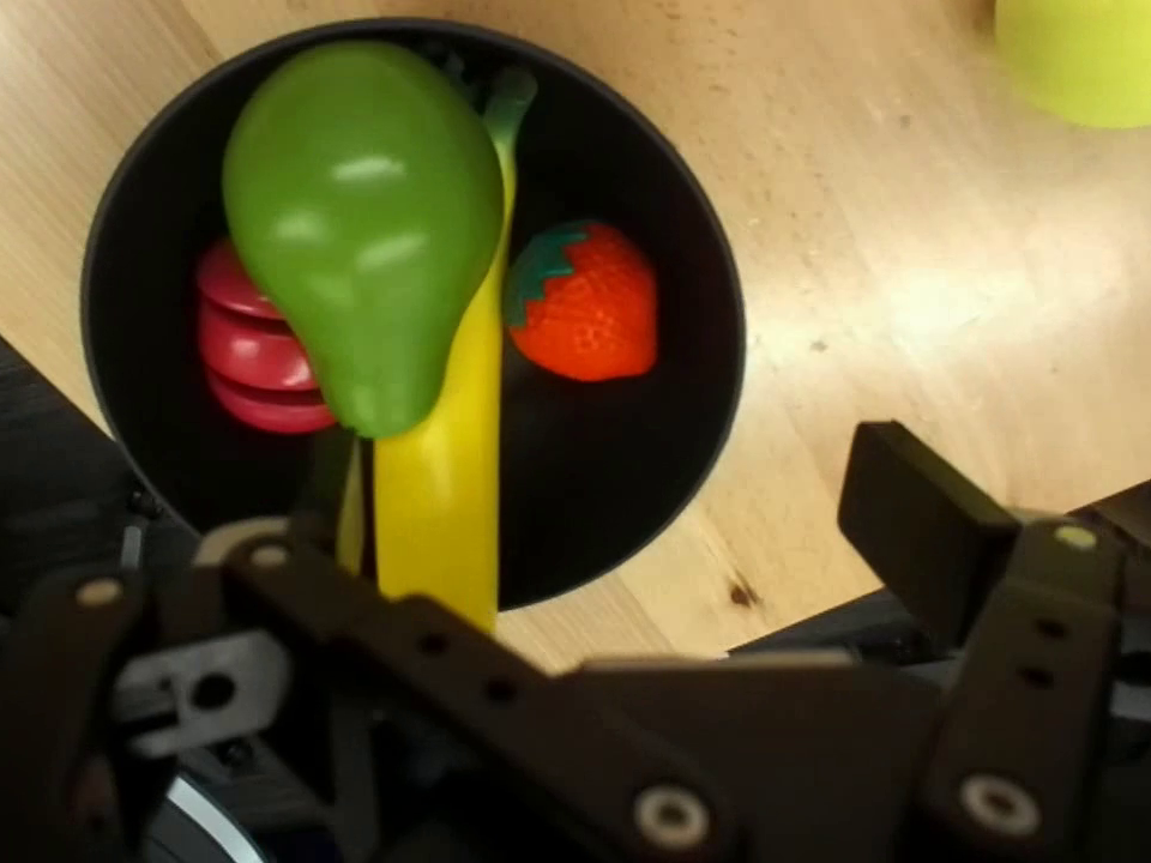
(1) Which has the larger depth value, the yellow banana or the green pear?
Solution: The yellow banana
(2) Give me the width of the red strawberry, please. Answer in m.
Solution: Roughly 0.042 meters
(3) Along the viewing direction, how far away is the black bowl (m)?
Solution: Roughly 0.273 meters
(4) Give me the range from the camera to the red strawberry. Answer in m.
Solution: Roughly 0.238 meters
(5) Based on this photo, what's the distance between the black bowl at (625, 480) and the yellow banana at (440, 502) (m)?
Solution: Roughly 0.061 meters
